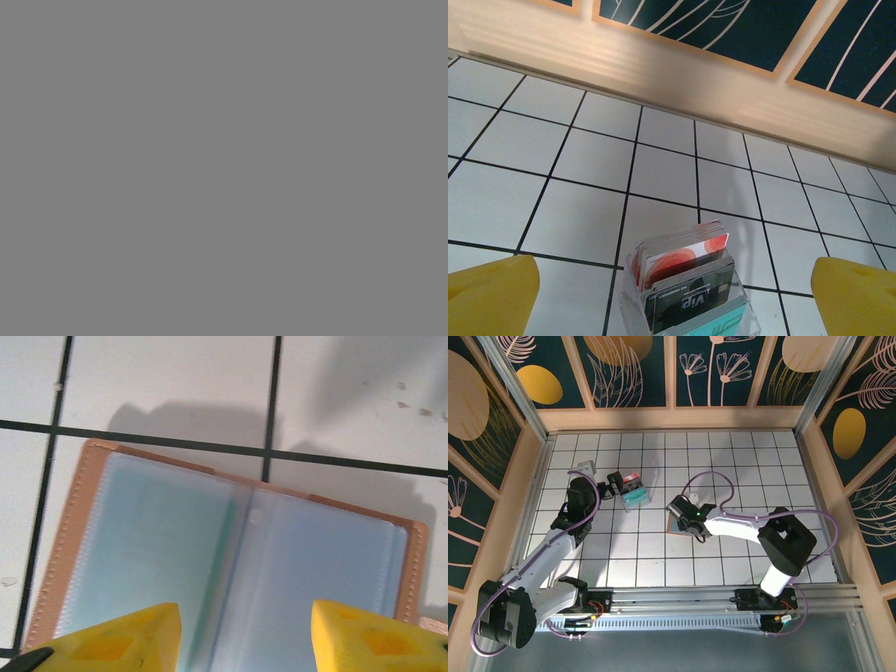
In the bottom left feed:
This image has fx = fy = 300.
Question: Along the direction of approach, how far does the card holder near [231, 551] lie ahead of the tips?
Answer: Around 0.036 m forward.

